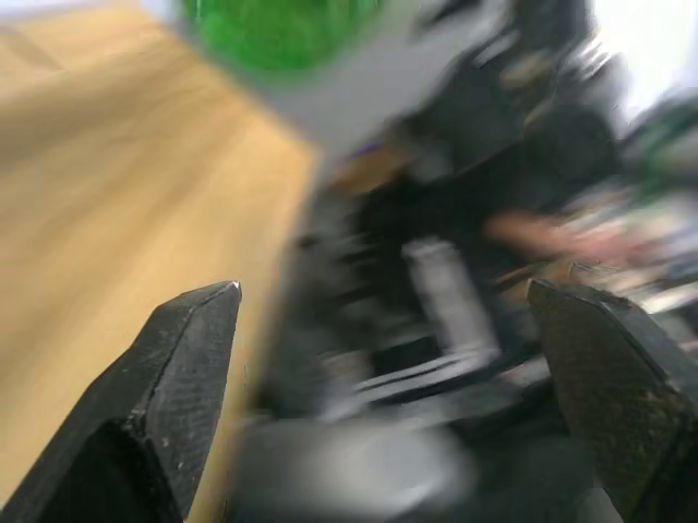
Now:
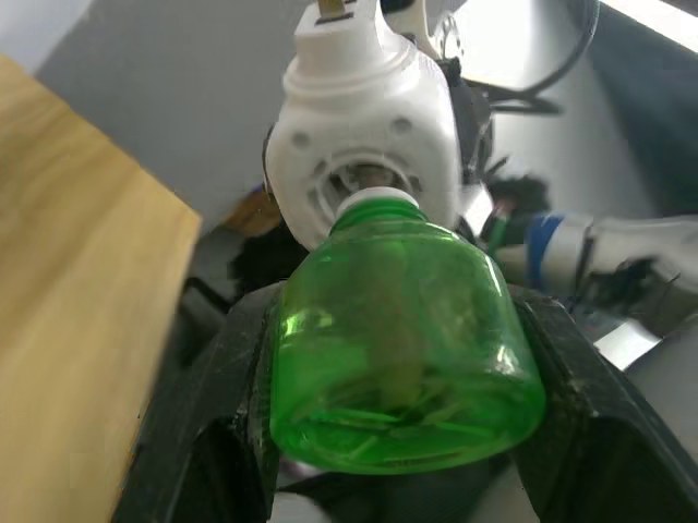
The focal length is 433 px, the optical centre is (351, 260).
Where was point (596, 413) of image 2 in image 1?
on the gripper
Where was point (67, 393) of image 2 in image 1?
hidden
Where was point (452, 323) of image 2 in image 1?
moved
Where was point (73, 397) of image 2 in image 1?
hidden
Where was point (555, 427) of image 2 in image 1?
on the gripper
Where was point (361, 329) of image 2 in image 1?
moved
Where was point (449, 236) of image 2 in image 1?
moved
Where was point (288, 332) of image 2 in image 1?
moved
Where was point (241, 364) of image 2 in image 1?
on the gripper
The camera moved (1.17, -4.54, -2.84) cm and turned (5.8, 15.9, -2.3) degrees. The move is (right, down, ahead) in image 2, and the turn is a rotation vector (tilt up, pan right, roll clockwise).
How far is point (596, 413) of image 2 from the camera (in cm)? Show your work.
Same point in image 1: it moves with the camera, so can't triangulate
Depth by eye ≈ 5.6 cm
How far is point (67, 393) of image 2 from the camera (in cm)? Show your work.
Same point in image 1: hidden, so can't triangulate
Depth by eye ≈ 29.5 cm
